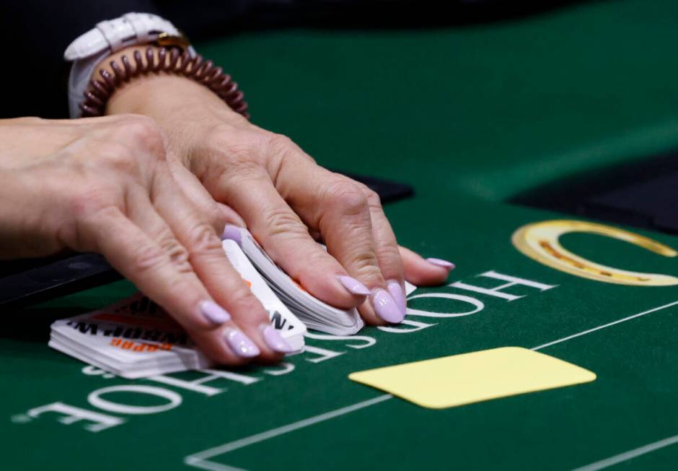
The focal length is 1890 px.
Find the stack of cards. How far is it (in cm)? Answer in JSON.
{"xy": [157, 333], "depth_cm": 68.2}
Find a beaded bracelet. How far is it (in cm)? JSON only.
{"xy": [166, 66], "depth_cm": 86.9}
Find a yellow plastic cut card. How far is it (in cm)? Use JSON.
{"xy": [474, 377], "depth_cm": 66.4}
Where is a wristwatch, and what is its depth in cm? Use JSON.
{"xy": [114, 43], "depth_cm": 87.8}
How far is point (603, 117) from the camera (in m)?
1.032
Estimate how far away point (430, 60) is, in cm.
110.7
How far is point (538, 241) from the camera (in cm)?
84.3
